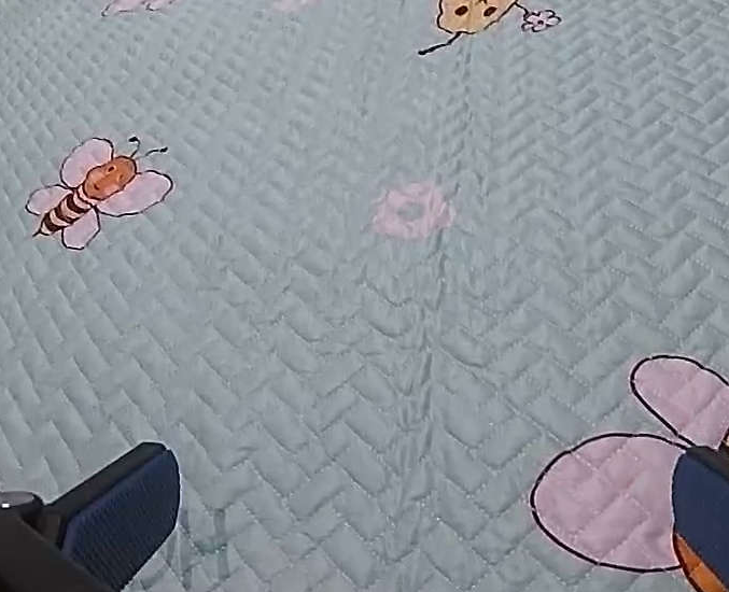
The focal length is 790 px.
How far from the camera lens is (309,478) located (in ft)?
1.205

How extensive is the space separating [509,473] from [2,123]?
0.621 metres

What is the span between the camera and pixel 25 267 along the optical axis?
54.1cm

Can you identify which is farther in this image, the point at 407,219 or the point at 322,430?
the point at 407,219

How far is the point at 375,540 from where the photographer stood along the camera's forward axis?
0.336 metres

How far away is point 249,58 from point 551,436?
0.457m

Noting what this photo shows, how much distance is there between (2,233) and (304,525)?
14.92 inches

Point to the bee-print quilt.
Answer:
[429, 122]

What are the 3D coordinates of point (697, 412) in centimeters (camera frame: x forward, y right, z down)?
(33.1, 14.6, 5.3)

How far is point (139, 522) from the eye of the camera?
125 mm

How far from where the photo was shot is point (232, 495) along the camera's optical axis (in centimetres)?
37.1

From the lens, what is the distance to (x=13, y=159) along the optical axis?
0.661 meters

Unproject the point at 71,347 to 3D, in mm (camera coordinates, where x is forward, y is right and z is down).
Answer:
(470, -180, 32)

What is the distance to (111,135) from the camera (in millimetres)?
641

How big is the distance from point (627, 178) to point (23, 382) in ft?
1.257

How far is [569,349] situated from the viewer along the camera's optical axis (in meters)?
0.375

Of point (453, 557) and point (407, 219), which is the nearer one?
point (453, 557)

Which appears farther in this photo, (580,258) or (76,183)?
(76,183)
